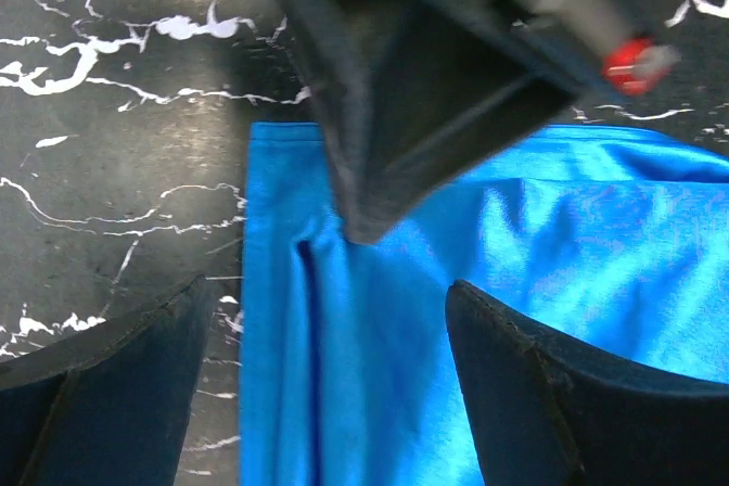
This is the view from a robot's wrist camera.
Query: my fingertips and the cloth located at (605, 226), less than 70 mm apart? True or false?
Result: False.
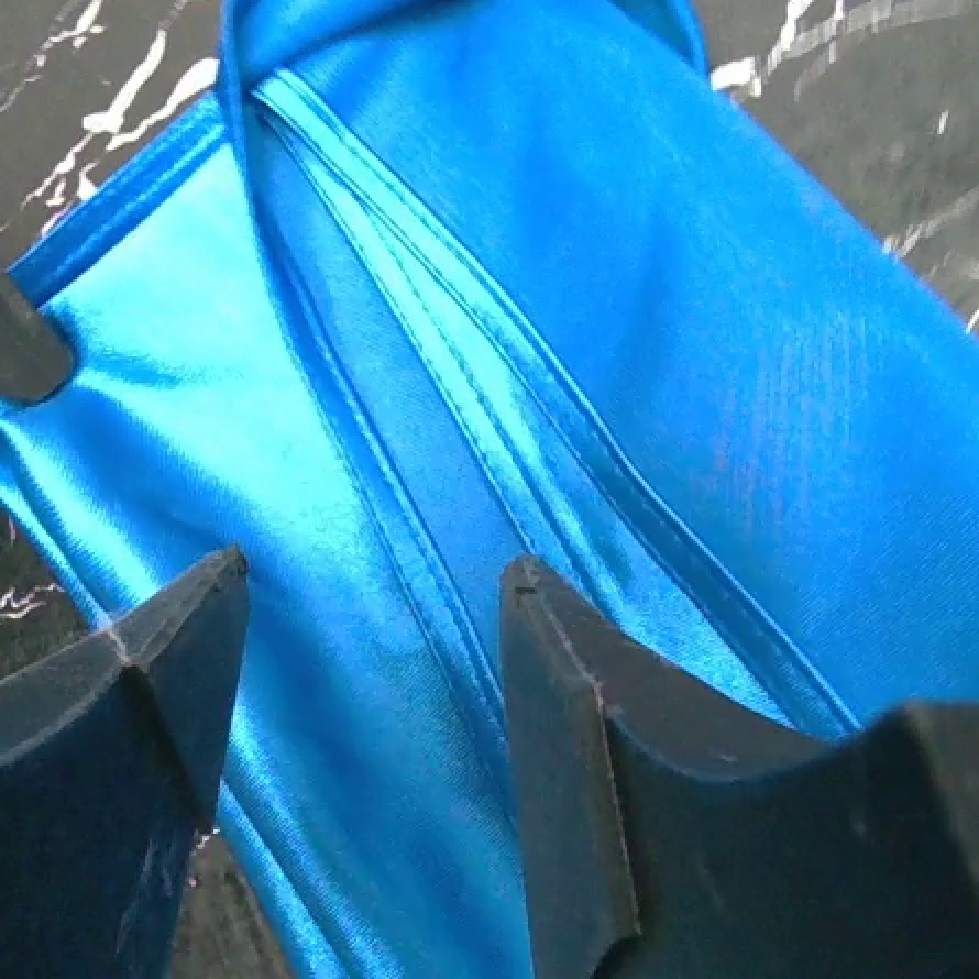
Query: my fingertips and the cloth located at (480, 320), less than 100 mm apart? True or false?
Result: True.
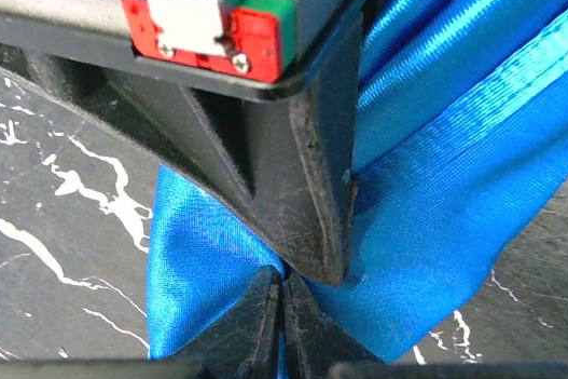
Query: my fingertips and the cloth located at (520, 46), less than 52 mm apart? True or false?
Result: False.
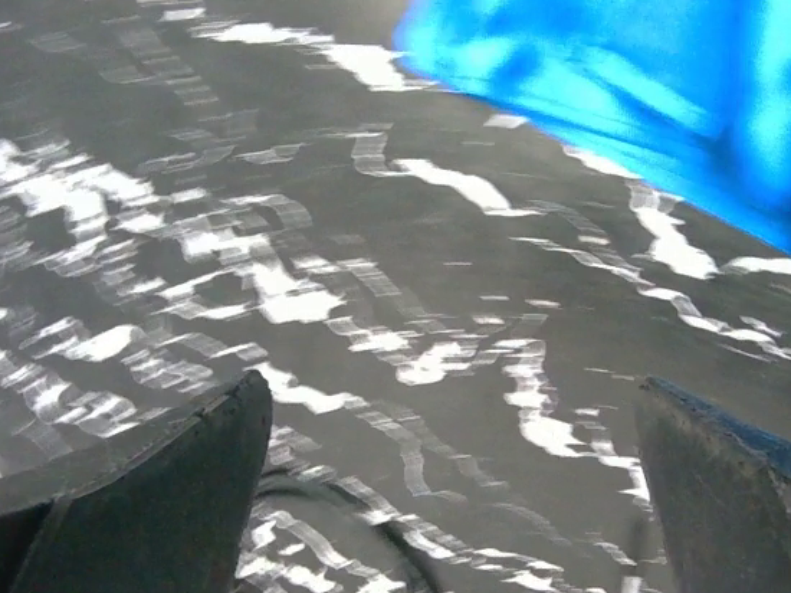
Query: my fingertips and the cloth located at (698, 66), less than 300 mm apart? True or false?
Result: True.
